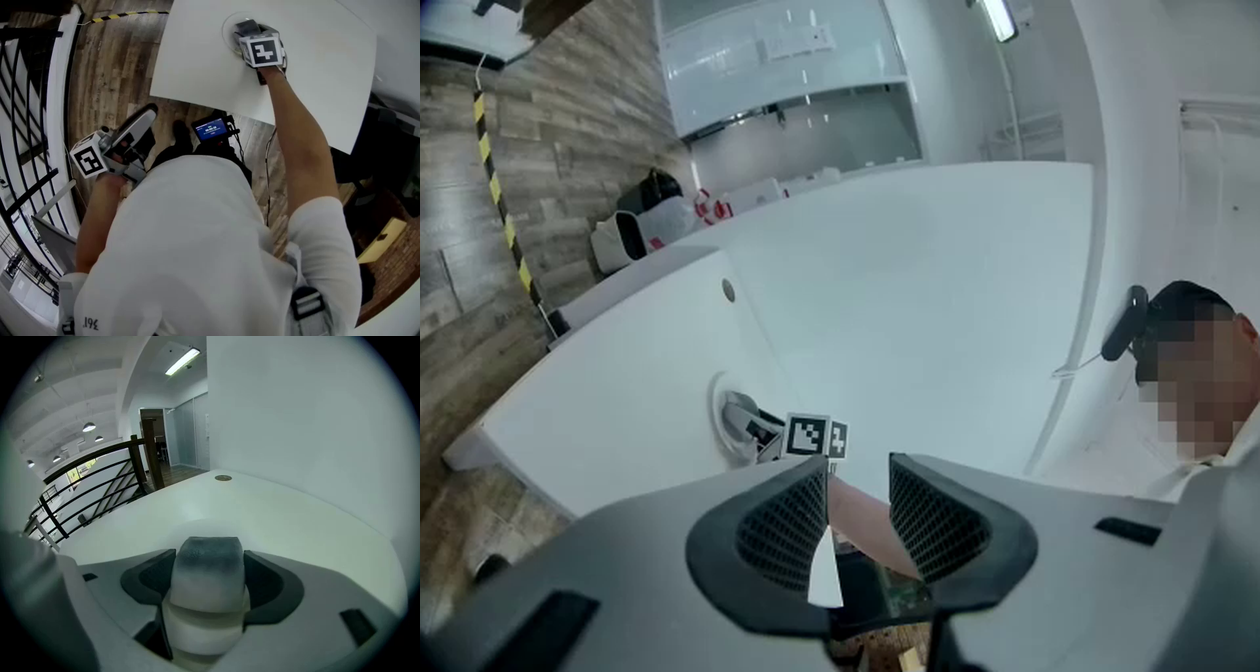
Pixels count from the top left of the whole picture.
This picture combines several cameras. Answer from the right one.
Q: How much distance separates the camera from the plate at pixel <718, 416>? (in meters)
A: Roughly 0.364 meters from the viewpoint.
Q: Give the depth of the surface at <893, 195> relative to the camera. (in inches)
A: Somewhere near 23.5 inches.
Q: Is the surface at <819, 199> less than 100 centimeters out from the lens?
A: Yes.
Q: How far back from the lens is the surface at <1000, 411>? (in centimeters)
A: It's 111.8 centimeters away.
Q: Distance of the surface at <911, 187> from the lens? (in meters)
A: It's 0.590 meters away.
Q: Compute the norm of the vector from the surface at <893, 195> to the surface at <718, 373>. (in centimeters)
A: I get 61.3 centimeters.
